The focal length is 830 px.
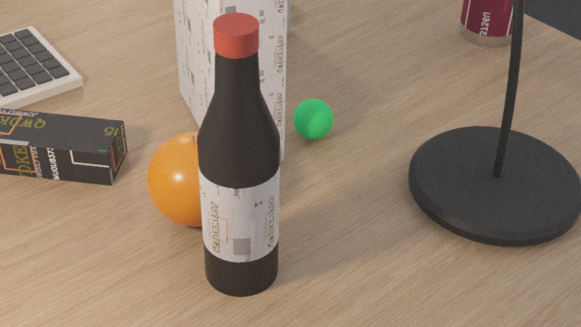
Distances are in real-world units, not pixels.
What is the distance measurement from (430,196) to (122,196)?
27.8cm

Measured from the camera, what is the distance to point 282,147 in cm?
78.2

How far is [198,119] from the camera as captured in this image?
0.828 metres

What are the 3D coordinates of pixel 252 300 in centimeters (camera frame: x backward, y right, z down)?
(-65.8, -3.0, 10.9)

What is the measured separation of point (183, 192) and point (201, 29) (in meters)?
0.154

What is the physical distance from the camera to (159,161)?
686 mm

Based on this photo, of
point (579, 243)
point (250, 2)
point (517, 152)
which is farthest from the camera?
point (517, 152)

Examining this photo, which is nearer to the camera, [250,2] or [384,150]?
[250,2]

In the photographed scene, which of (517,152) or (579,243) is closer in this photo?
(579,243)

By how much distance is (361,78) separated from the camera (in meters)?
0.908

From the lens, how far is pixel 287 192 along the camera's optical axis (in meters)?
0.759

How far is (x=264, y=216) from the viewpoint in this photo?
613mm

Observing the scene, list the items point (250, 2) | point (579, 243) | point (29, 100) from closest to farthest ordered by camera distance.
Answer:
point (250, 2), point (579, 243), point (29, 100)

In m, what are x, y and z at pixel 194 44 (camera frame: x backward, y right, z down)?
(-0.771, -0.090, -0.111)

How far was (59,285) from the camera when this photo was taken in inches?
26.19

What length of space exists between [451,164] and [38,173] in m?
0.382

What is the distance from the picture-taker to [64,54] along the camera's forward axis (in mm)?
933

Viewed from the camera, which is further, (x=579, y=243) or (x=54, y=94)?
(x=54, y=94)

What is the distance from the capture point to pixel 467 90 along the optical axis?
0.893 metres

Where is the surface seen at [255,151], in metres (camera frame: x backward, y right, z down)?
(-0.573, -0.024, -0.008)

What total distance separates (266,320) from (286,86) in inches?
12.72

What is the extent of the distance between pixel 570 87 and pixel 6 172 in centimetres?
59.2

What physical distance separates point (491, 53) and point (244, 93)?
1.589ft
